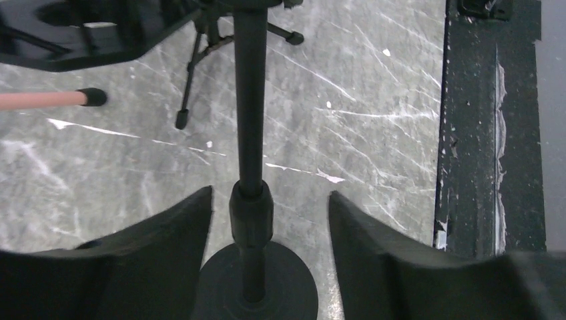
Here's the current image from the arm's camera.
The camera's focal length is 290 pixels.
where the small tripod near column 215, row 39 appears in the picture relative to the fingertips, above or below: above
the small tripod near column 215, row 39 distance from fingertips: 228 mm
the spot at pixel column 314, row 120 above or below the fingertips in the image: above
